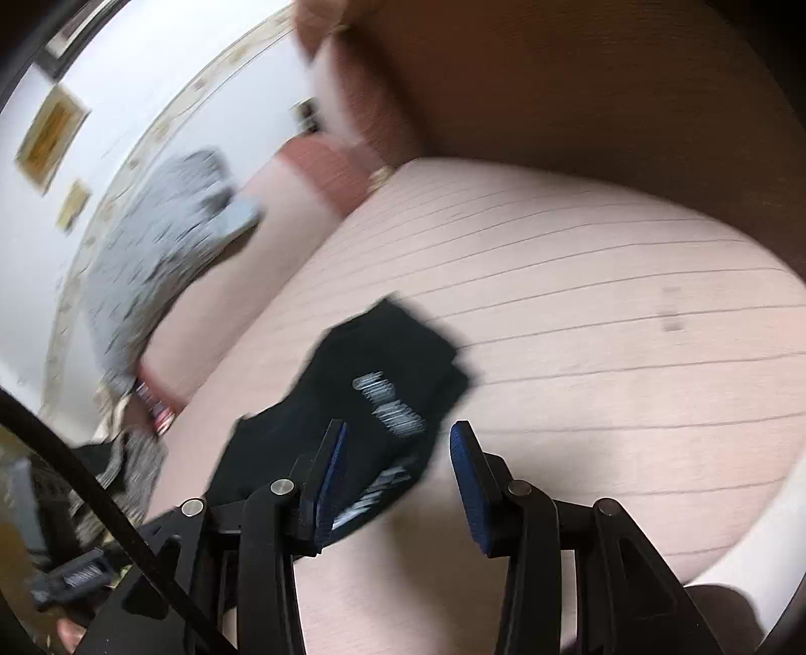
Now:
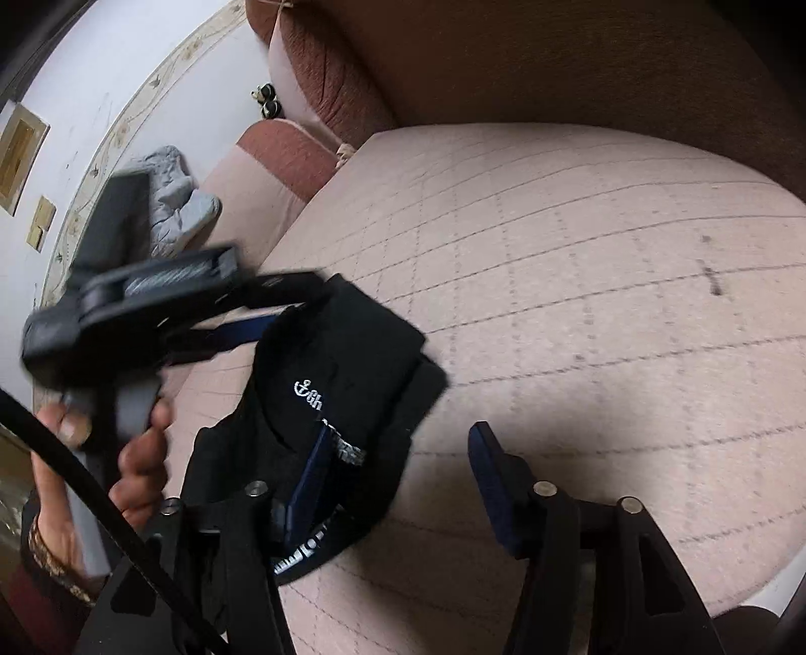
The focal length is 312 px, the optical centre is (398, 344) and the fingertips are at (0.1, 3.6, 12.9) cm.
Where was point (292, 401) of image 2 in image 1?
[347, 395]
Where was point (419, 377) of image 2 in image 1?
[446, 382]
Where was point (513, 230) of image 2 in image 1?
[528, 273]
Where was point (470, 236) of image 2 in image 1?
[496, 275]
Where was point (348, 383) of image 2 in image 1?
[394, 386]
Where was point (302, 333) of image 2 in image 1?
[358, 338]
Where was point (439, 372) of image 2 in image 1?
[461, 379]
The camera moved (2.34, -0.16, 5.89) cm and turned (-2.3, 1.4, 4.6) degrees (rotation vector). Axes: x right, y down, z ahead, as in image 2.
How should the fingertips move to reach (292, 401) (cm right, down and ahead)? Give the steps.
Match in image 1: (347, 395)
Lens distortion: too large to triangulate
Depth by eye ≈ 17.3 cm
Right of the camera ≈ -6.2 cm
Down from the camera ≈ 3.3 cm
Offset = (right, down, depth) − fingertips = (-6.2, 3.3, 17.3) − (0.1, 3.6, 12.9) = (-6.3, -0.3, 4.4) cm
Between the fingers? no
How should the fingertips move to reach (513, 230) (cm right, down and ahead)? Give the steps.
Match in image 1: (528, 273)
Lens distortion: too large to triangulate
Depth by eye ≈ 19.3 cm
Right of the camera ≈ 7.9 cm
Down from the camera ≈ -7.9 cm
Offset = (right, down, depth) − fingertips = (7.9, -7.9, 19.3) − (0.1, 3.6, 12.9) = (7.8, -11.5, 6.4) cm
Between the fingers? no
